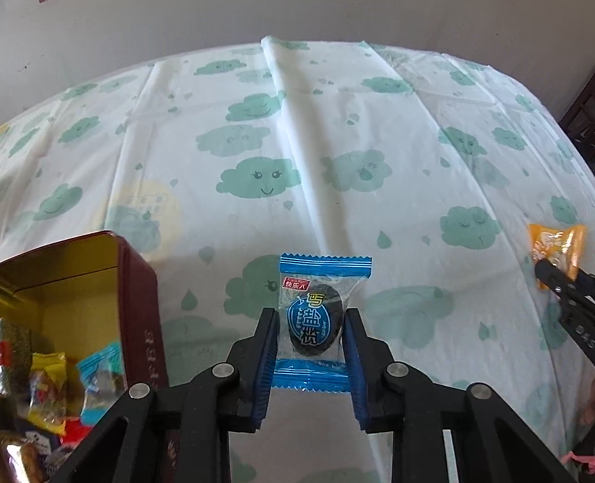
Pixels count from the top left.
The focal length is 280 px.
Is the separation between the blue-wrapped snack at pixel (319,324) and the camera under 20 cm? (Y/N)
Y
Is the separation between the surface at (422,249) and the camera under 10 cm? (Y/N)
N
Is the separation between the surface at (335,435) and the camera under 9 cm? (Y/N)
N
